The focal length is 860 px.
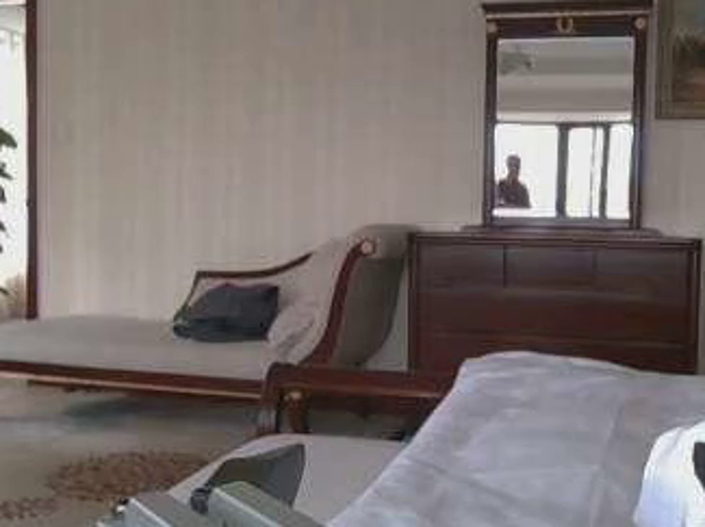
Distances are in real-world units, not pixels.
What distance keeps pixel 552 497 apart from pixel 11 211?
4.74 meters

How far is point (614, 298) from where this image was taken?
3.20m

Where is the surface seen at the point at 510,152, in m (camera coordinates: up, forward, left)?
(0.489, 3.730, -0.704)

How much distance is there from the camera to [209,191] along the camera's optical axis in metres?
4.26

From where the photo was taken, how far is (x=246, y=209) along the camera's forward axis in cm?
420.6

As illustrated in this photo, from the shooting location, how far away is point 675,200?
3552 millimetres

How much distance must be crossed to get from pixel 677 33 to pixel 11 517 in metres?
3.08

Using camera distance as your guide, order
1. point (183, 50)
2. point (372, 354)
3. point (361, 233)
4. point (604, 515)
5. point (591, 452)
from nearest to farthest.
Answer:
point (604, 515) < point (591, 452) < point (361, 233) < point (372, 354) < point (183, 50)

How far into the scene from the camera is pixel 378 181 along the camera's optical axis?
13.074ft

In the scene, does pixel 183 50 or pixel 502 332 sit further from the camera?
pixel 183 50

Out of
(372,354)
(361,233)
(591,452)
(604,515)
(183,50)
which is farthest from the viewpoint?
(183,50)

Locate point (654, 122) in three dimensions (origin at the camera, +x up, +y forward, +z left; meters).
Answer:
(0.609, 3.561, -1.301)

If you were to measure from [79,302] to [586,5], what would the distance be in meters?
2.87

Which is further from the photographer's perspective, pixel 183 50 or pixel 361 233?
pixel 183 50

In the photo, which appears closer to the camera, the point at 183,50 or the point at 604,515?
the point at 604,515

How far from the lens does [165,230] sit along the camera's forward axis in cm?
434.5

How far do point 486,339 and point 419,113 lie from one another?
1146mm

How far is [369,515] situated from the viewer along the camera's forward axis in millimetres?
948

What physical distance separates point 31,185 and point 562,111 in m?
2.71

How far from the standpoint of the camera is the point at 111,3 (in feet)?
14.34

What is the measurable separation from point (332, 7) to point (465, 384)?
2.75 metres

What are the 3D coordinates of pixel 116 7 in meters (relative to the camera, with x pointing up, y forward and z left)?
(1.262, 4.364, 1.150)

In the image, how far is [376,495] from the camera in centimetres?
103.1
